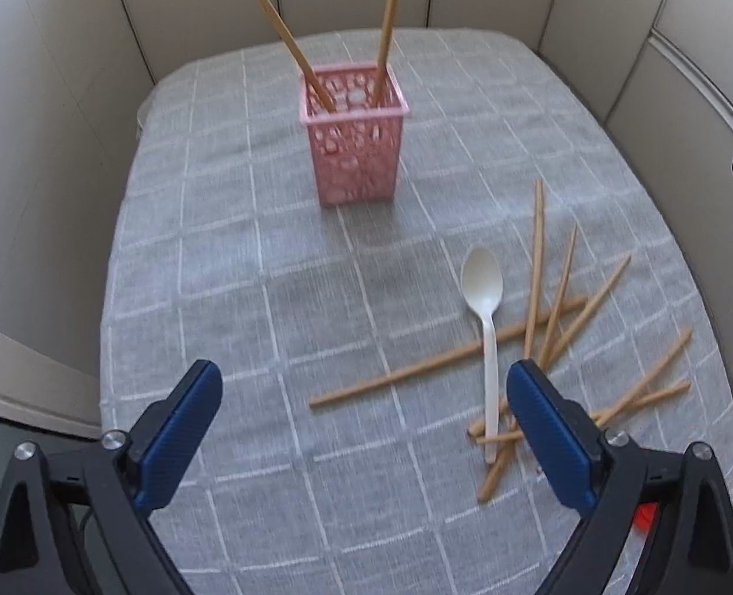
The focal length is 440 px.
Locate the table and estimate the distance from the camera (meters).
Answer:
[274, 306], 0.258 meters

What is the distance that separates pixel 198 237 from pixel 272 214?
6.9cm

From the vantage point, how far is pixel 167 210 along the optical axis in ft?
0.965

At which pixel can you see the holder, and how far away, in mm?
(354, 138), 232 mm

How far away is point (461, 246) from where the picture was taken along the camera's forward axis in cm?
28.1

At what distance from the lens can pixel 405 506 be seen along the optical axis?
0.207 m

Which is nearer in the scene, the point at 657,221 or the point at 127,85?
the point at 657,221

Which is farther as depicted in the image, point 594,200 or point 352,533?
point 594,200

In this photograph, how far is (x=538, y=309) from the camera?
262mm

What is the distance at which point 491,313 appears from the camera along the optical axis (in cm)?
25.1

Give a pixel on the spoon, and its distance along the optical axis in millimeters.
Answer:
(487,318), 247 millimeters

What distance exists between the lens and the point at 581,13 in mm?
596

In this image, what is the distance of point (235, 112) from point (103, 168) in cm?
41.0

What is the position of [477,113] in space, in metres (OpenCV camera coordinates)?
(0.126, -0.205, 0.354)

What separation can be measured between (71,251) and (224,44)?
63.1cm

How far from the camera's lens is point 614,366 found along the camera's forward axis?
242 mm

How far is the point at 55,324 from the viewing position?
385 mm

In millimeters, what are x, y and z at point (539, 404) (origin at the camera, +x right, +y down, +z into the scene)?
(42, 27, 79)

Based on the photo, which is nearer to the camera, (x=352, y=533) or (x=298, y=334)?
(x=352, y=533)

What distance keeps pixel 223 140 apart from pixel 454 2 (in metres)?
0.790
